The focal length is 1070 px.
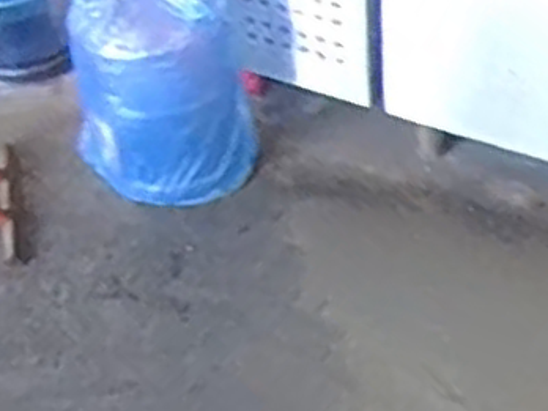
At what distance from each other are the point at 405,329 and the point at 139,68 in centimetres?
61.1

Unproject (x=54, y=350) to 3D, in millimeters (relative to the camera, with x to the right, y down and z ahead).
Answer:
(-354, 234, 1754)

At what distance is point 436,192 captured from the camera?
1894mm

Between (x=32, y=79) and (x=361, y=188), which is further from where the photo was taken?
(x=32, y=79)

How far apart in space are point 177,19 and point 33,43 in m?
0.599

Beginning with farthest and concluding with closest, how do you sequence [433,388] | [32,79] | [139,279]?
1. [32,79]
2. [139,279]
3. [433,388]

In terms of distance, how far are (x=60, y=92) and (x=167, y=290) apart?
2.188ft

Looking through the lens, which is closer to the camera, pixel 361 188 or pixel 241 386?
pixel 241 386

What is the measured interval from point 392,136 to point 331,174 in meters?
0.132

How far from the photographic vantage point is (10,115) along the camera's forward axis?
2295 millimetres

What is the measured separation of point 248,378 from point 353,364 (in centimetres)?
17.1

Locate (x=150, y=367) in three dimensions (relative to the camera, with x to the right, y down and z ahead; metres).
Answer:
(-0.197, 0.259, 1.727)

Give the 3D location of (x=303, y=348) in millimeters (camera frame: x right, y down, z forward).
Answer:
(48, 233, 1745)

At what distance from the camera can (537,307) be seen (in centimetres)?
170.4

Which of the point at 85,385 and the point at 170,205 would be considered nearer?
the point at 85,385

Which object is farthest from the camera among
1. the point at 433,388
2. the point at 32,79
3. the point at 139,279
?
the point at 32,79

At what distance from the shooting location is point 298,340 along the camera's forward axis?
5.767ft

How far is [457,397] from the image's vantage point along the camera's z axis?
1.642 meters

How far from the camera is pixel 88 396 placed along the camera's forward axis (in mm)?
1704

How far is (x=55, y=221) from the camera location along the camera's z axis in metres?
1.928

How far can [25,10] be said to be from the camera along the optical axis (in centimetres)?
216.7

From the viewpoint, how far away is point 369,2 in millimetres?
1719

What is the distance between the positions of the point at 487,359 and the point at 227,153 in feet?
1.966
